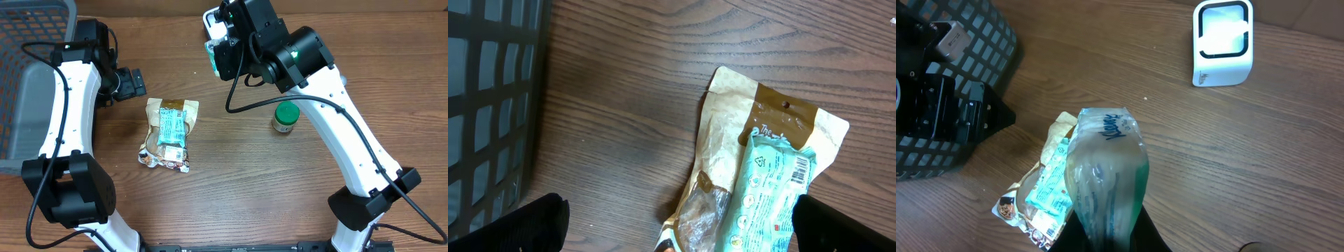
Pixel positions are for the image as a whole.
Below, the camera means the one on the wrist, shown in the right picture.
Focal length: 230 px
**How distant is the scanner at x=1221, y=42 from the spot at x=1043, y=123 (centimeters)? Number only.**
35.9

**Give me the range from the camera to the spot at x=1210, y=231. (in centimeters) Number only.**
35.5

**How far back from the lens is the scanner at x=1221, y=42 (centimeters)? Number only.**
35.6

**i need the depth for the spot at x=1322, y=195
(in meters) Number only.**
0.334

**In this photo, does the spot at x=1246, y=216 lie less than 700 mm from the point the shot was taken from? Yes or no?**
Yes

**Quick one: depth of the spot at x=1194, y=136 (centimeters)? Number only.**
39.5

